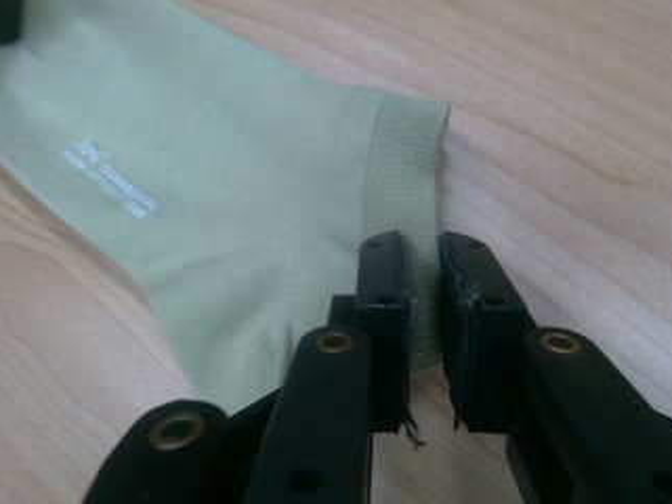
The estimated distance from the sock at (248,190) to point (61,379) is 74 millimetres.
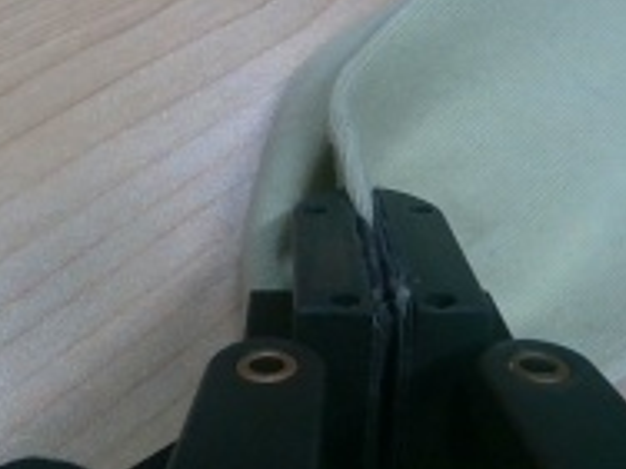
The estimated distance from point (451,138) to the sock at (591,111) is 29 millimetres.
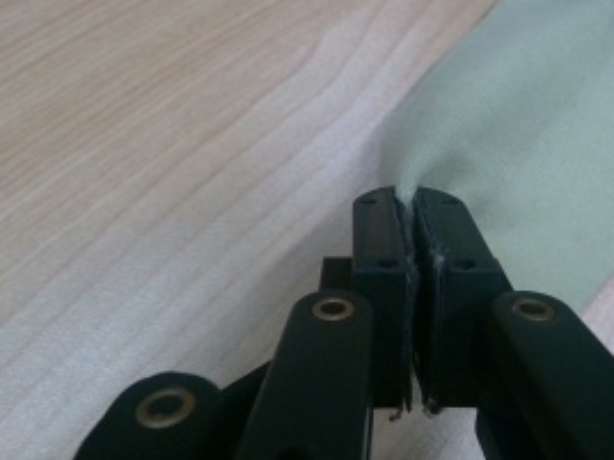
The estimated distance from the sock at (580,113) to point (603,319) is 52 millimetres.
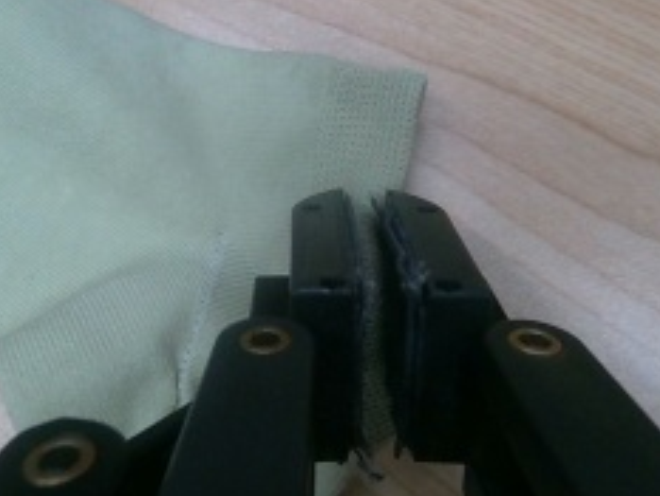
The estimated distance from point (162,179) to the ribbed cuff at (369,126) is 37 millimetres.
